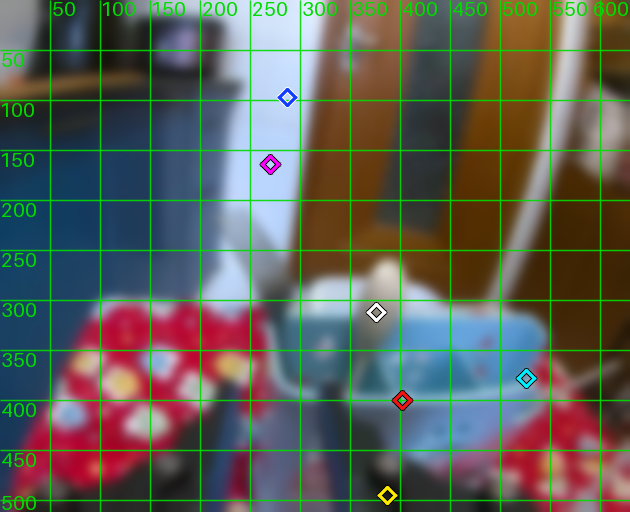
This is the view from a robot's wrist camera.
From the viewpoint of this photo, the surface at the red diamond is 16cm away.
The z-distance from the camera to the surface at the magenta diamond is 140cm.
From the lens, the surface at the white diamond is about 20cm away.
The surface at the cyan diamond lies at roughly 24cm from the camera.
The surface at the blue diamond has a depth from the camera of 128cm.
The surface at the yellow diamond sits 7cm from the camera.
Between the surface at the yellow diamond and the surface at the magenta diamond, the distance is 140cm.
